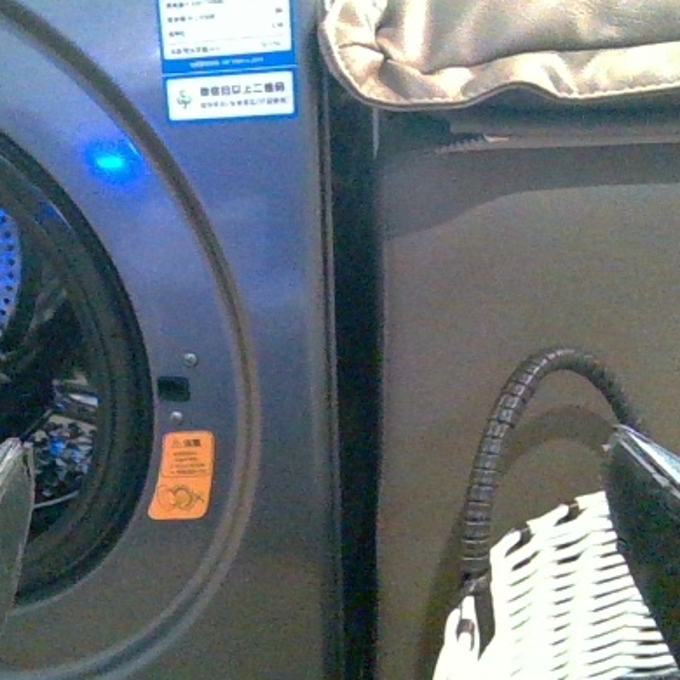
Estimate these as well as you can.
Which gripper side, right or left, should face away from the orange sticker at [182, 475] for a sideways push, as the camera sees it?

Right.

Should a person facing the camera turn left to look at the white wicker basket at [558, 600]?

Yes.

